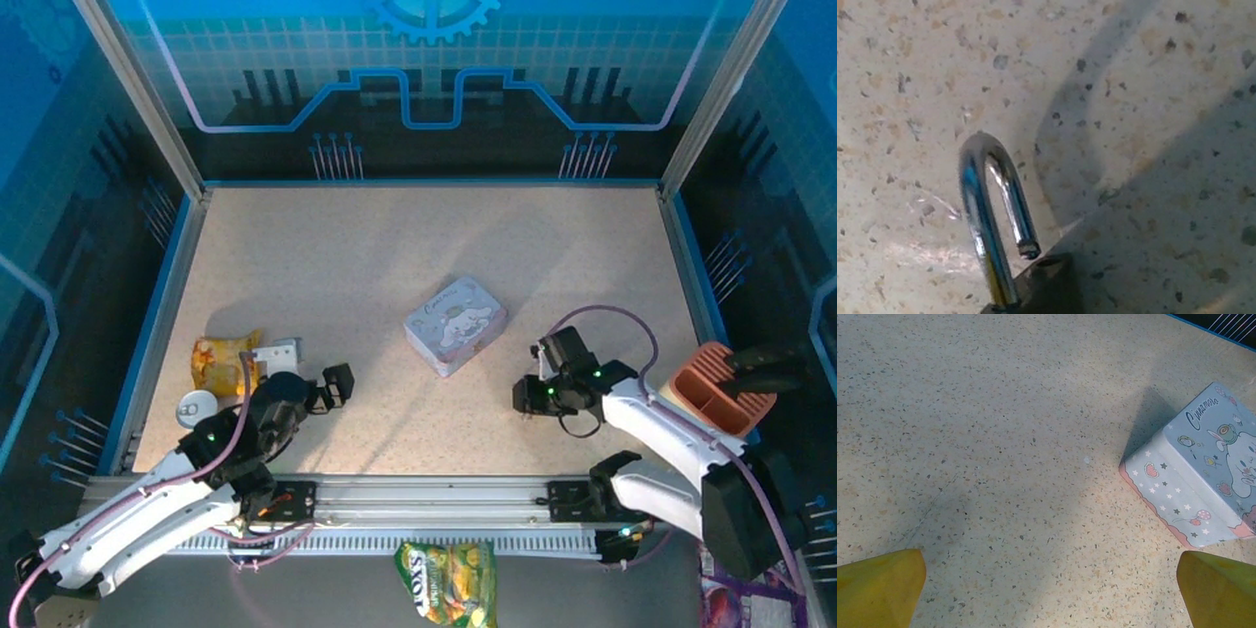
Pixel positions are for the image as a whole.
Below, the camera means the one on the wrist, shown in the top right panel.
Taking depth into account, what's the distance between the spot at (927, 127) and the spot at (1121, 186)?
Somewhere around 4.7 cm.
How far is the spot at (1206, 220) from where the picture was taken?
Maybe 10.0 cm.
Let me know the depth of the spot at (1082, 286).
Looks like 11.1 cm.
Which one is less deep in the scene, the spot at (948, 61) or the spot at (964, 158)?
The spot at (964, 158) is in front.
